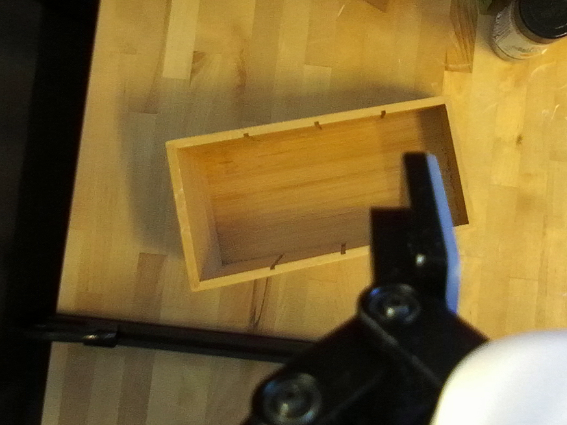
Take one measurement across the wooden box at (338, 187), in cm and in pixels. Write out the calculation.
True size ≈ 26.5 cm
Edge pixels: (178, 216), (456, 166)
Apparent size = √((456 − 178)² + (216 − 166)²) = 282 px
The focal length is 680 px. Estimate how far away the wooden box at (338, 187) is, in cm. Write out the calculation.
Depth = focal length × true size / apparent size = 680 × 26.5 / 282 = 63.9 cm
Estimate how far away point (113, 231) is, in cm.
67.7
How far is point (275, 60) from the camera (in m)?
0.688
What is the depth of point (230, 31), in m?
0.690
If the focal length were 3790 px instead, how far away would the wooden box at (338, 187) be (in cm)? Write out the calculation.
Depth = focal length × true size / apparent size = 3790 × 26.5 / 282 = 356.2 cm
